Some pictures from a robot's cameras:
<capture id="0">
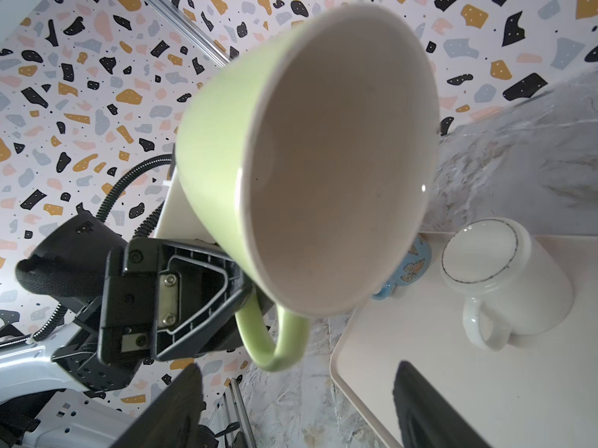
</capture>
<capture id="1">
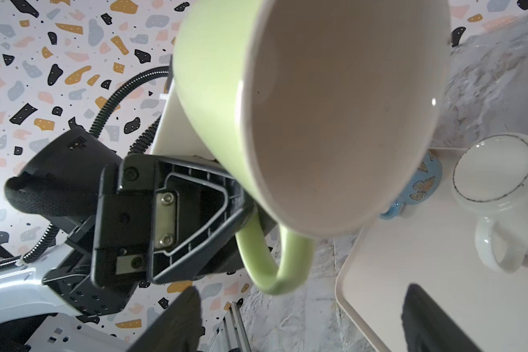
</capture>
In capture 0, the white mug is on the right.
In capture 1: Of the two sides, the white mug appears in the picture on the right.
